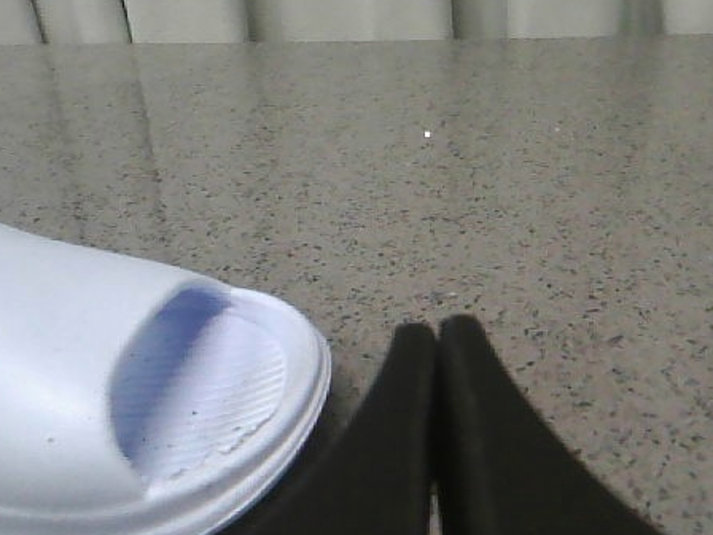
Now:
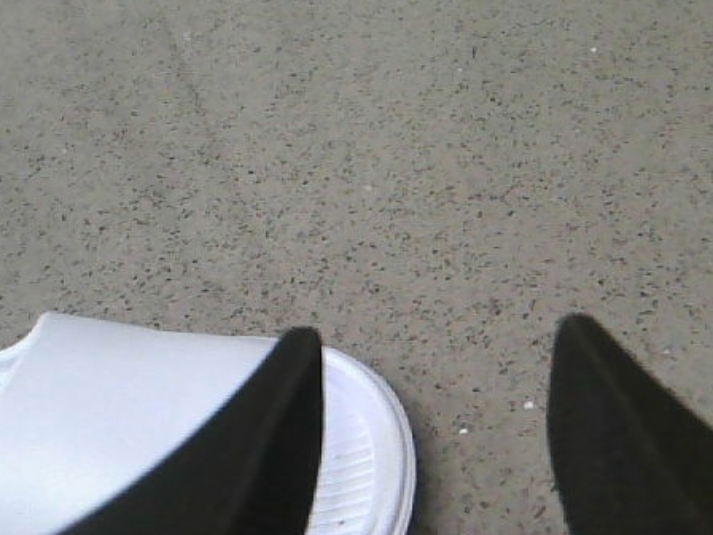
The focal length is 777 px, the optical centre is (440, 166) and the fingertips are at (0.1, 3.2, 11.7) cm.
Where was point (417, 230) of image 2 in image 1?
[366, 238]
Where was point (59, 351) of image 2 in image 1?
out of view
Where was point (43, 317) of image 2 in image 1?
out of view
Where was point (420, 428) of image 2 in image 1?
[340, 388]
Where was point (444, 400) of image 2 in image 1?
[371, 367]
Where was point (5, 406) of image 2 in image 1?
out of view
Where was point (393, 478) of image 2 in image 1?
[301, 386]
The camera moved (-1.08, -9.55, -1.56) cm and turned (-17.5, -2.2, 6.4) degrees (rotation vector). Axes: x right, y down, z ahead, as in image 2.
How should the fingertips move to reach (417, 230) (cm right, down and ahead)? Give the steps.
In image 1: (366, 238)
Lens distortion: small
With the camera's turn undone = (366, 238) rotated by (17.5, 2.2, -6.4) degrees = (390, 5)
Parallax in y = 5 - 230 = -225 px
Pixels from centre = 5 - 166 = -161 px
Depth = (focal length * move down - pixels from centre * move ahead) / parallax = (777 * (-9.55) - (-161) * (-1.56)) / (-225) = (-7420.35 - 251.16) / (-225) = -7671.51 / (-225) = 34.1 cm
Right of the camera = (x - centre x) * depth / focal length = (417 - 440) * 34.1 / 777 = -1.0 cm
Down from the camera = (y - centre y) * depth / focal length = (230 - 166) * 34.1 / 777 = 2.8 cm
Offset = (right, down, depth) - fingertips = (-1.0, 2.8, 34.1) - (0.1, 3.2, 11.7) = (-1.1, -0.4, 22.4) cm
Between the fingers? no
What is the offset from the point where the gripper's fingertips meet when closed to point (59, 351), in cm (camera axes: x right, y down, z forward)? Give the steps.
In image 1: out of view, so can't triangulate
Depth: about 24.9 cm
Right of the camera: about -12.1 cm
Down from the camera: about 5.8 cm
Offset = (right, down, depth) - fingertips = (-12.1, 5.8, 24.9) - (0.1, 3.2, 11.7) = (-12.2, 2.6, 13.2) cm
Between the fingers? no
